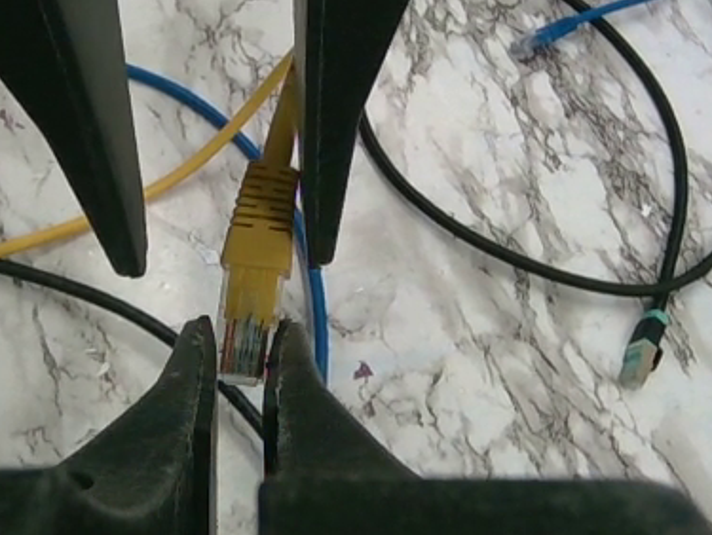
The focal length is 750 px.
Work out how far the spot at pixel 392,391 is from the camera's viewpoint.
[A] 335 mm
[B] 664 mm

[A]

Which is at a greater distance from the camera, the spot at pixel 280,391 or the spot at pixel 443,57?
[A] the spot at pixel 443,57
[B] the spot at pixel 280,391

[A]

Depth reading at the spot at pixel 158,516?
[A] 63 mm
[B] 93 mm

[A]

The spot at pixel 116,71 and the spot at pixel 521,300: how much farther off is the second one?
[A] 507 mm
[B] 168 mm
[C] 243 mm
[D] 351 mm

[C]

So how far is the spot at pixel 392,391 from the spot at pixel 280,391?
[A] 60 mm
[B] 119 mm
[C] 235 mm
[D] 30 mm

[C]

Tell me the distance from the viewpoint to the spot at pixel 135,503.
[A] 106 mm
[B] 301 mm
[C] 179 mm
[D] 63 mm

[D]

